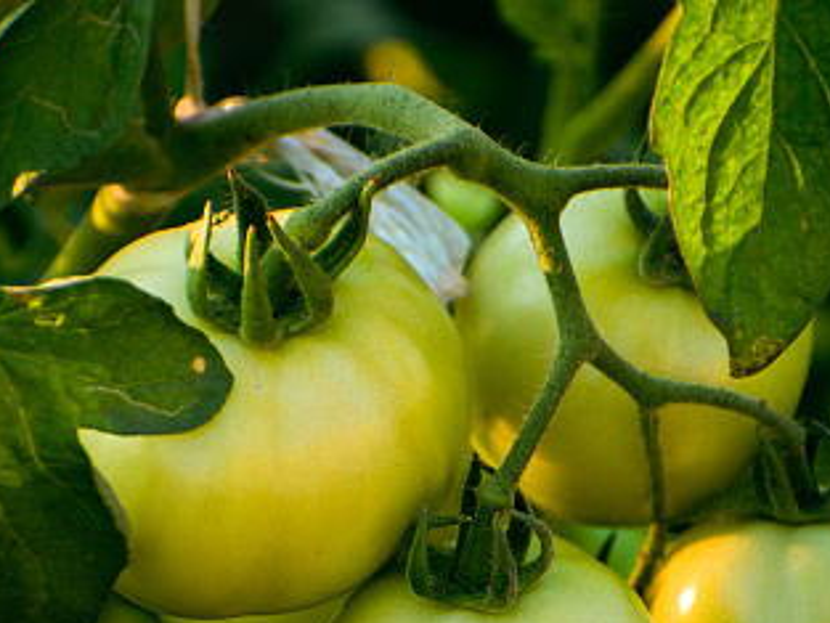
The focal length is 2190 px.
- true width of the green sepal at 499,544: 1.0 inches
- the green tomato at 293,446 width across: 2.8 inches
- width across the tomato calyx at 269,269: 1.2 inches
